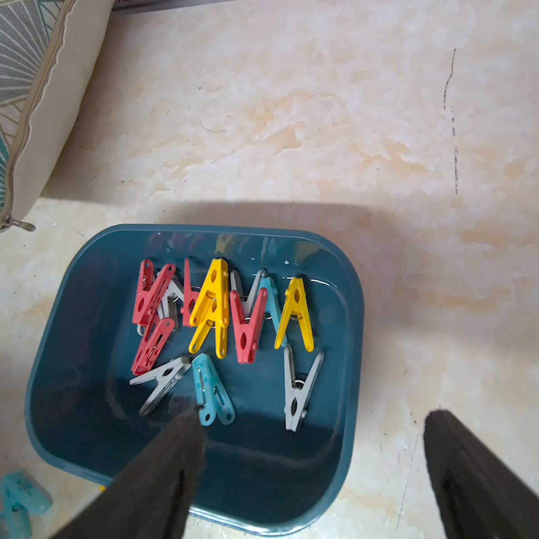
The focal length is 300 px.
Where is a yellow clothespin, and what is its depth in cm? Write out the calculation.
Location: (209, 315)
Opposite edges: (194, 306), (229, 309)
Size in the image = √((229 − 194)² + (309 − 306)²) = 35 px
Physical size ≈ 3.0 cm
Depth = focal length × physical size / size in the image = 300 × 3.0 / 35 = 25.7 cm
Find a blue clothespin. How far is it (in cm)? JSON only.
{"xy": [212, 397], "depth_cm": 23.7}
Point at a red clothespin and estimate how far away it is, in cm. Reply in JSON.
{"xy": [248, 332], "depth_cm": 23.4}
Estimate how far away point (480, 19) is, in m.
0.296
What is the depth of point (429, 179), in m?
0.264
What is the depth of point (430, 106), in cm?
28.4
